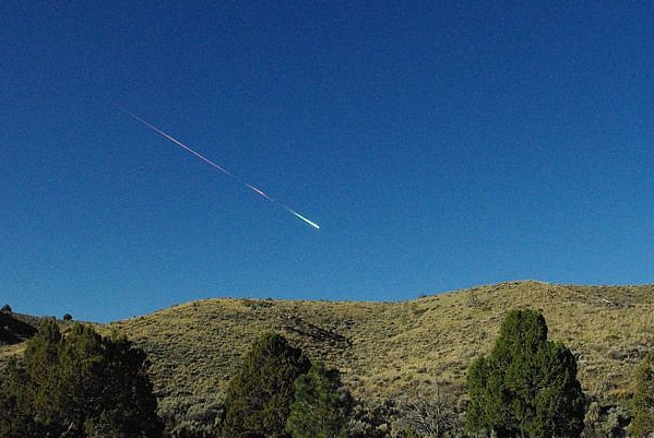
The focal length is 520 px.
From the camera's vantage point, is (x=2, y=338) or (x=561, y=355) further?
(x=2, y=338)

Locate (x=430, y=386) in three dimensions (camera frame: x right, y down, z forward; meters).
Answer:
(6.63, 10.64, 33.31)

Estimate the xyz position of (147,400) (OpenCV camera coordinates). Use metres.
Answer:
(-6.81, 6.90, 20.21)

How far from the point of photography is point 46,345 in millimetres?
22672

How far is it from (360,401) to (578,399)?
12565 millimetres

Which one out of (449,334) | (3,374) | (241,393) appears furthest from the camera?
(449,334)

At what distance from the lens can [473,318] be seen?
210ft

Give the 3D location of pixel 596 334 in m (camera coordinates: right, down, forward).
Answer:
(23.69, 10.17, 45.39)

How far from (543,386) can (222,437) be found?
12.8 m

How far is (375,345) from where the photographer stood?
63414 mm

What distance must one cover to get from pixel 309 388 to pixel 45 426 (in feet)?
30.5

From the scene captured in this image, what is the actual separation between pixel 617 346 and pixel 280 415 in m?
30.1

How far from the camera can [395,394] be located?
32.5 meters

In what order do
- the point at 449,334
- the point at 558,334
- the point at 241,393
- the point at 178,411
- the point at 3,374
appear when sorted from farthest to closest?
1. the point at 449,334
2. the point at 558,334
3. the point at 3,374
4. the point at 178,411
5. the point at 241,393

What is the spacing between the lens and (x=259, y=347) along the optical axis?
21.8 m

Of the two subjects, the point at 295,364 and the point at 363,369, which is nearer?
the point at 295,364

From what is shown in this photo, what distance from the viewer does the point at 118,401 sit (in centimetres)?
1971

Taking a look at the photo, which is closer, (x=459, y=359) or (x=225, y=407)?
(x=225, y=407)

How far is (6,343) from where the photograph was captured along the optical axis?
204 ft

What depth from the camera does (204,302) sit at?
7784 cm

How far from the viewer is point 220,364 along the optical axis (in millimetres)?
47651

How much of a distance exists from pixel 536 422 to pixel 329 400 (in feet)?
29.3

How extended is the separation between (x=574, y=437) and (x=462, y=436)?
170 inches
